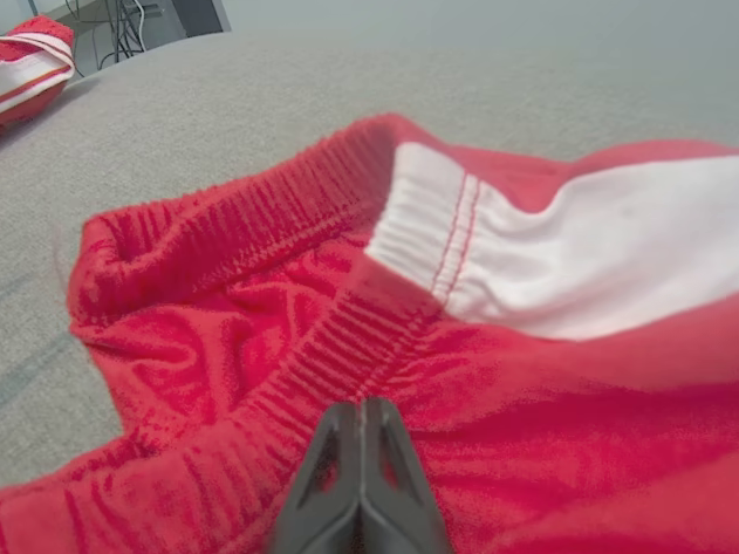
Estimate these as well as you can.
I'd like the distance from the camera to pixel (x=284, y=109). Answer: 25.9 cm
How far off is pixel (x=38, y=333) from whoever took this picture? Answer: 16.3 cm
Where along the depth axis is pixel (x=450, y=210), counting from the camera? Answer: 13.0 cm
